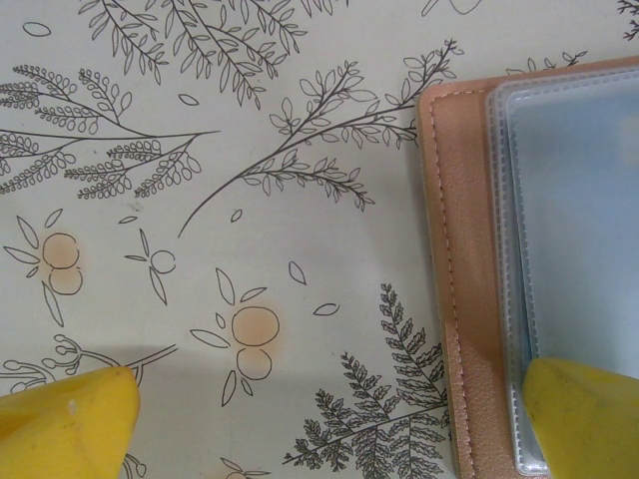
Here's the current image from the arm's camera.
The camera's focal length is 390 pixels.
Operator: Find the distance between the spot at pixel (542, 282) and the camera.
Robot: It's 98 millimetres away.
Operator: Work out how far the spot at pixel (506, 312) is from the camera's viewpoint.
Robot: The camera is 100 millimetres from the spot at pixel (506, 312).
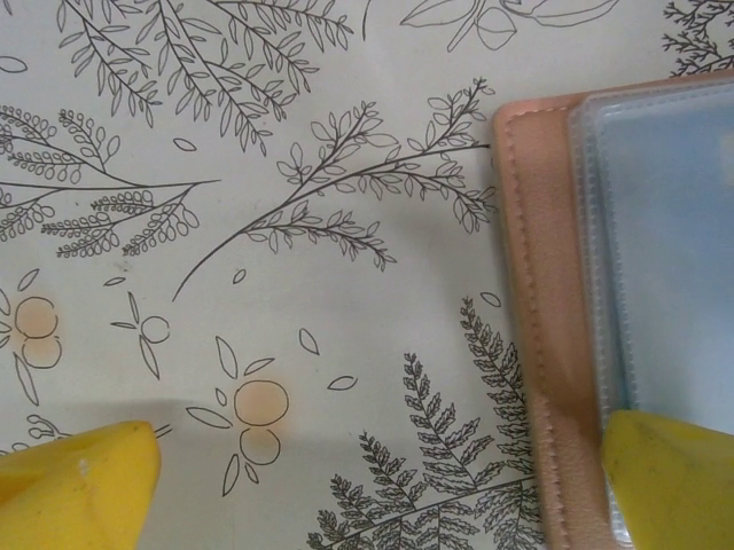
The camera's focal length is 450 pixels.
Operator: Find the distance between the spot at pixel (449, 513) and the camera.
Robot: It's 102 millimetres away.
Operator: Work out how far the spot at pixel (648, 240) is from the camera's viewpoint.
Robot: The camera is 99 millimetres from the spot at pixel (648, 240).
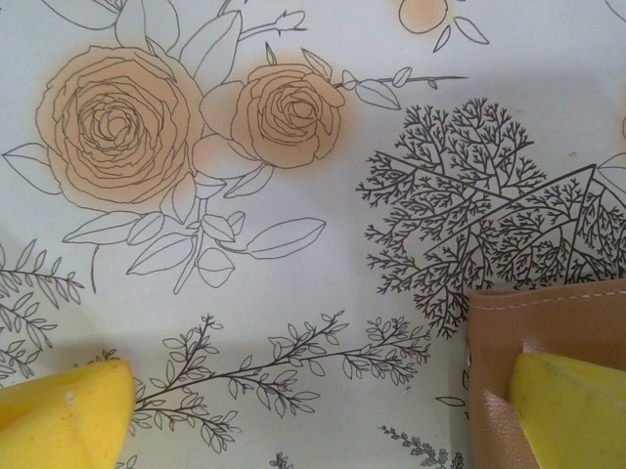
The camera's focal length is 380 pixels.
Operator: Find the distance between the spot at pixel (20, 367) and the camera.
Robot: It's 94 millimetres away.
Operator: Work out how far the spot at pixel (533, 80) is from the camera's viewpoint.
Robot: The camera is 96 millimetres from the spot at pixel (533, 80).
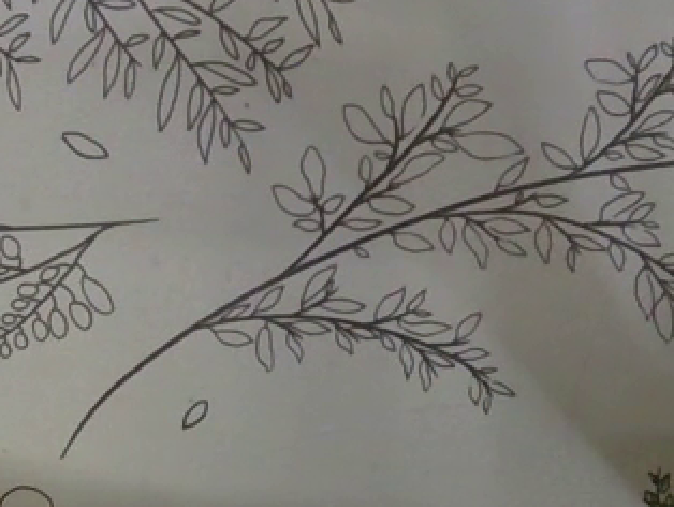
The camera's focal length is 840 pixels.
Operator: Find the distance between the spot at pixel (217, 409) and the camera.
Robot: It's 98 millimetres away.
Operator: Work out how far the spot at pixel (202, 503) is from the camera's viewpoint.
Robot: The camera is 99 millimetres from the spot at pixel (202, 503).
